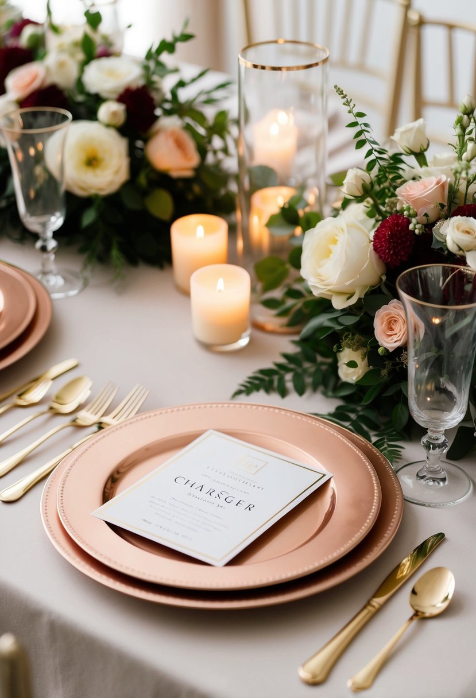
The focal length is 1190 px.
For a two-finger grasp, how wide is the menu card at pixel <212, 496> in mm?
Answer: Something like 119 millimeters.
Width of the gold rimmed glass cylinder at pixel <278, 150> greater than 200 millimeters? Write 1 for yes and 0 for no.
Answer: 0
At what distance from the camera does the gold knife at pixel <370, 608> appear in mm?
Answer: 1004 millimeters.
Which of these two is the bigger thing: the rose gold charger plate at pixel <239, 596>, the gold rimmed glass cylinder at pixel <278, 150>?
Answer: The gold rimmed glass cylinder.
What's the end-to-end length of the stacked charger plate at pixel <264, 562> in mm?
Answer: 326 millimeters.
Please report the distance between the lens and the gold spoon at pixel <422, 607>. I need it in mm.
Answer: Roughly 1010 millimeters.
